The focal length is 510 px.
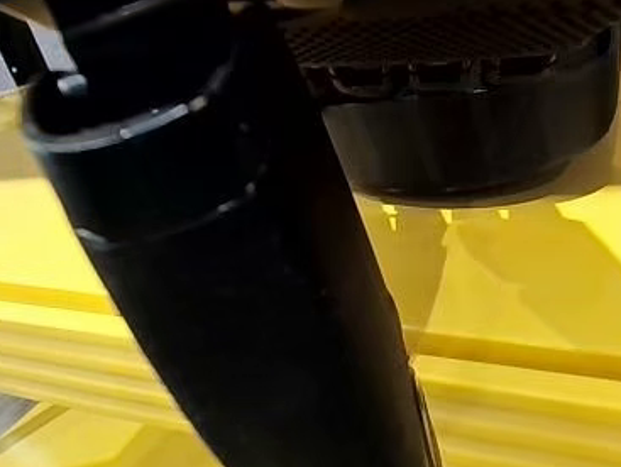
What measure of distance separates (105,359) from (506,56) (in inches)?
5.25

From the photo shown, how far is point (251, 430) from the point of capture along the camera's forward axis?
0.247 feet

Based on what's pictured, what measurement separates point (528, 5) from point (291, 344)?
57 mm

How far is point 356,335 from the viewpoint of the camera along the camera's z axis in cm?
7.2

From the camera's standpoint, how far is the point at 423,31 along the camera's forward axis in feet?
0.238

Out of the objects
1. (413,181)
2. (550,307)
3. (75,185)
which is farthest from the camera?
(413,181)

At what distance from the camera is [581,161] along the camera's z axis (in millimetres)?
175

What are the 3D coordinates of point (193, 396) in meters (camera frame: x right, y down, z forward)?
(-0.016, 0.023, 0.075)

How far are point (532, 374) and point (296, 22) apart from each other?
0.084 m

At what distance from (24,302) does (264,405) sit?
132 mm

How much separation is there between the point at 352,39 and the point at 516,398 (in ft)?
0.257

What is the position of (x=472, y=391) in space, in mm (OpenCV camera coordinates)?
(36, 35, 107)

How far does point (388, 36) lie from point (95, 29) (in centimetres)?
3.8

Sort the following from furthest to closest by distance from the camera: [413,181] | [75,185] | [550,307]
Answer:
[413,181], [550,307], [75,185]

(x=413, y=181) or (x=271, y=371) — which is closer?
(x=271, y=371)

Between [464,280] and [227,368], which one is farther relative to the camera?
[464,280]

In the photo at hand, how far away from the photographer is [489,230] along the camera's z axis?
149 mm

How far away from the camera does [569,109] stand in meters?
0.157

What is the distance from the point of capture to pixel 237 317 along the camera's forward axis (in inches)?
2.74

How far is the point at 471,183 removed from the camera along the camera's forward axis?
0.162 metres

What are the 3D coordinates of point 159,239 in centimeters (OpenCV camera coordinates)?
(-1.8, 0.1, 6.5)

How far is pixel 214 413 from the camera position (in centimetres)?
7.5
